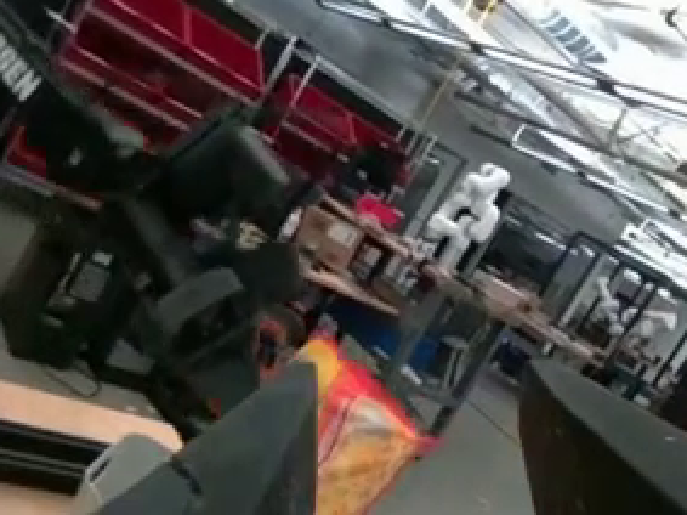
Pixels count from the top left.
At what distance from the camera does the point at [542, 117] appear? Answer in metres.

5.573 metres

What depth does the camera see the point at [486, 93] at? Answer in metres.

5.632 metres

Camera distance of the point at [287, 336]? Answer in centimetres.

332.1 centimetres

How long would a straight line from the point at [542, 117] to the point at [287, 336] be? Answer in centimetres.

308.7 centimetres

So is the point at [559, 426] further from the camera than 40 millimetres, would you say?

yes

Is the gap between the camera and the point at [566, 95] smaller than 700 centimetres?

yes

